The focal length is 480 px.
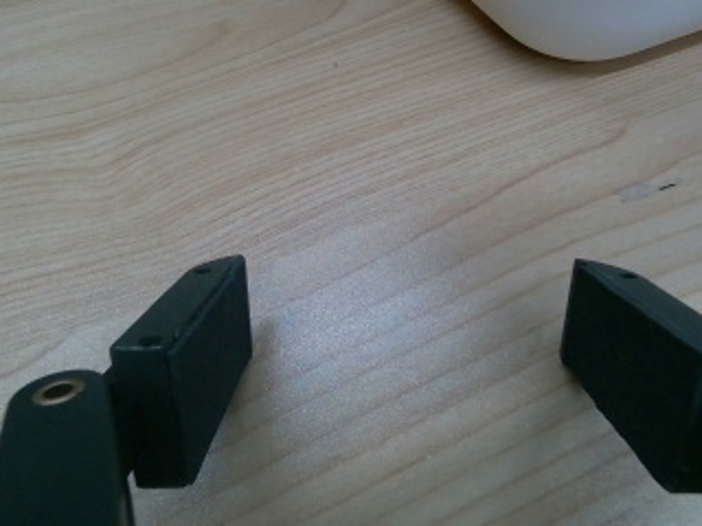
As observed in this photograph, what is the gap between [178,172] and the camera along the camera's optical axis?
13.1 centimetres

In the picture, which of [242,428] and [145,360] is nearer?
[145,360]

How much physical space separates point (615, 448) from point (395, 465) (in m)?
0.045

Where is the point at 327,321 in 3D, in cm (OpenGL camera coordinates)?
(-0.5, -1.3, -10.9)

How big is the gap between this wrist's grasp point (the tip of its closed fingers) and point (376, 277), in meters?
0.008

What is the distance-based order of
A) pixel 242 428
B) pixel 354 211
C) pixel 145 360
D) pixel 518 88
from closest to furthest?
pixel 145 360 < pixel 242 428 < pixel 354 211 < pixel 518 88

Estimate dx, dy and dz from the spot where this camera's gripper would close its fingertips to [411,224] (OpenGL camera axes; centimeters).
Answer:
(0.3, 1.7, -0.8)

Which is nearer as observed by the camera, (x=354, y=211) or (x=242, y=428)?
(x=242, y=428)

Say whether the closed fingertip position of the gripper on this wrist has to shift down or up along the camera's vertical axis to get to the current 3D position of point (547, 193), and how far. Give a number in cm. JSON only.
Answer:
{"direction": "up", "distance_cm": 2.6}

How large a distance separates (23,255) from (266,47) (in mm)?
94

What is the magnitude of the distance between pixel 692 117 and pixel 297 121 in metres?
0.117

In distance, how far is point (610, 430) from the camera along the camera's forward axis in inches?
3.78

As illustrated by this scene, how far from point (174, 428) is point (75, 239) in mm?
76

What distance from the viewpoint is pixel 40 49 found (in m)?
0.155

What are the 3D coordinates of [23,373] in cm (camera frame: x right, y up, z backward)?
(-7.1, -2.4, -10.4)

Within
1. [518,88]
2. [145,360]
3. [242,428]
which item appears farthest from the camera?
[518,88]

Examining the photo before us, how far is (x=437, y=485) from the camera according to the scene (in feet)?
0.302

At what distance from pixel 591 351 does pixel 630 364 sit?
11mm

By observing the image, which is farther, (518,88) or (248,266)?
(518,88)

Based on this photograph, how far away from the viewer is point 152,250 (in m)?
0.119

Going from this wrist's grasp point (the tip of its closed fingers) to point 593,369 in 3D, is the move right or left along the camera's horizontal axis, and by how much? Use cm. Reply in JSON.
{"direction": "right", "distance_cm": 3.1}

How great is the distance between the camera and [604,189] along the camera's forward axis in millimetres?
126

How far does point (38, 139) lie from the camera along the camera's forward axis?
13.7cm

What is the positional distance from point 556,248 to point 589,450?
0.047 metres

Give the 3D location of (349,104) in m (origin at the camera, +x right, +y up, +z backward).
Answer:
(0.000, 0.048, -0.142)

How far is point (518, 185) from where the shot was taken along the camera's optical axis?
0.417ft

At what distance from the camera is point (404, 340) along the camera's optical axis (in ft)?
0.349
